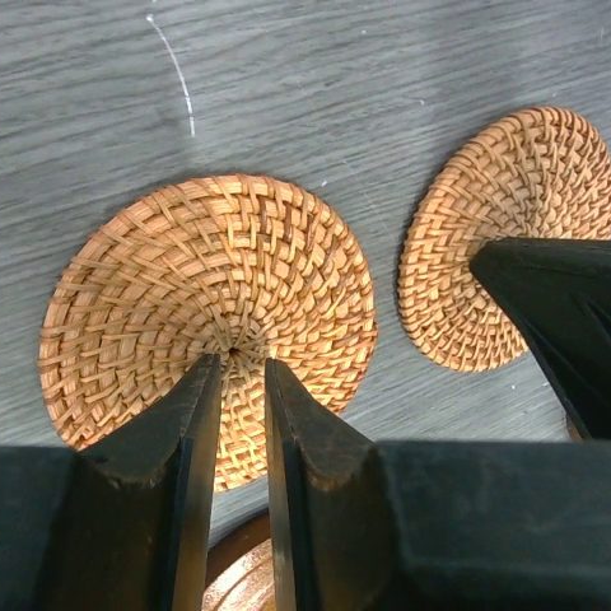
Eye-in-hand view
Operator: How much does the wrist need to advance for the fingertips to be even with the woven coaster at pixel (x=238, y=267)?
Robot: 1.6 cm.
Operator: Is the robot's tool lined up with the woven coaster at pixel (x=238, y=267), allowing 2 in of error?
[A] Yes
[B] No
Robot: A
